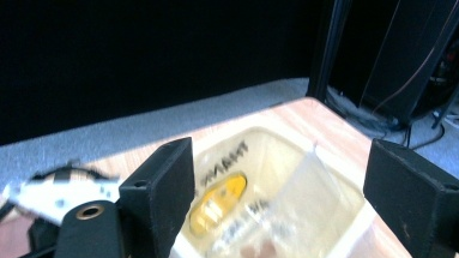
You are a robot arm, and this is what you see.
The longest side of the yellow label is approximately 89 mm.
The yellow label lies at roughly 308 mm from the camera.
